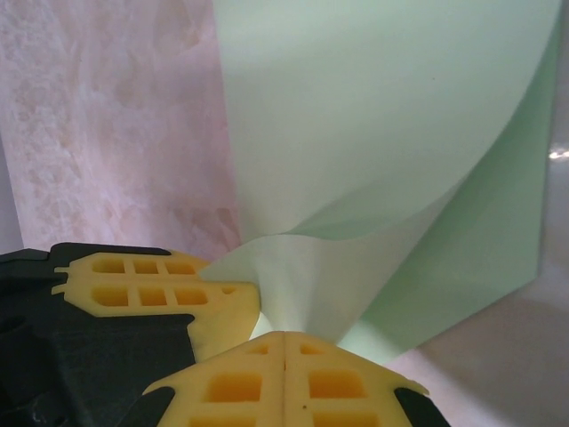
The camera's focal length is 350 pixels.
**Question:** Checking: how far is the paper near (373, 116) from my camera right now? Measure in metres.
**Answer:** Roughly 0.090m.

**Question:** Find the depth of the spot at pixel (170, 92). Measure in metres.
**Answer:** Depth: 0.155m.

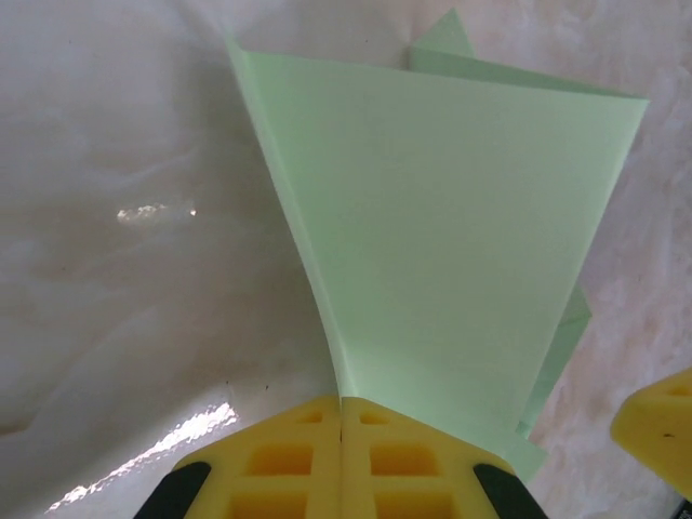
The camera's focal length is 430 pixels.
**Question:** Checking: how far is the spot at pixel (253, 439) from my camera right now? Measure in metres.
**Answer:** Roughly 0.072m.

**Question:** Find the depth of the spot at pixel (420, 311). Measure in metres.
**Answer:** Depth: 0.118m.

